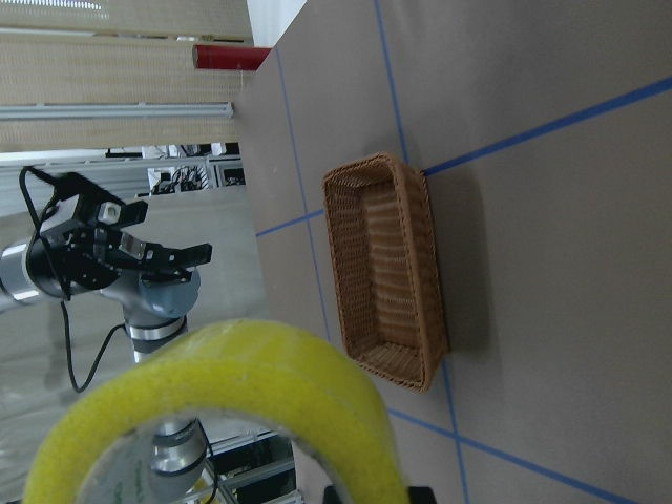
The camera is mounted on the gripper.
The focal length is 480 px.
The basket length? Measure in cm.
Answer:
34.3
Estimate how far from the lens the basket is. Measure in cm.
Answer:
83.6
